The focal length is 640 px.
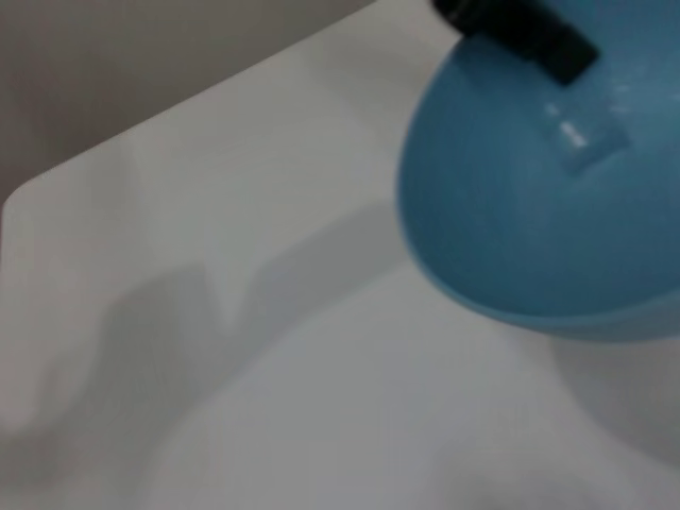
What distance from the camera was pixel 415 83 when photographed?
19.60 inches
